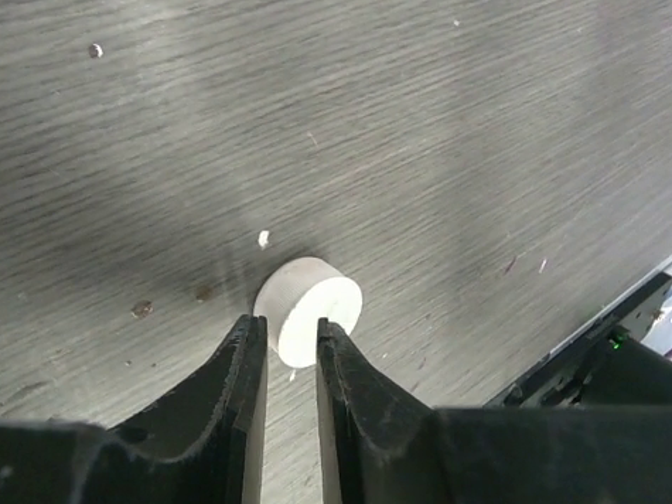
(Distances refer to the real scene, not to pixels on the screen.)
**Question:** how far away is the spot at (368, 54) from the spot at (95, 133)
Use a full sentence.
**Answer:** The distance from the spot at (95, 133) to the spot at (368, 54) is 7.2 centimetres.

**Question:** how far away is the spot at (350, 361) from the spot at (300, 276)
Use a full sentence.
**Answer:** The distance from the spot at (300, 276) to the spot at (350, 361) is 5.6 centimetres.

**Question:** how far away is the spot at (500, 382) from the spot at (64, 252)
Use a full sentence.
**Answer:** The distance from the spot at (64, 252) to the spot at (500, 382) is 28.0 centimetres.

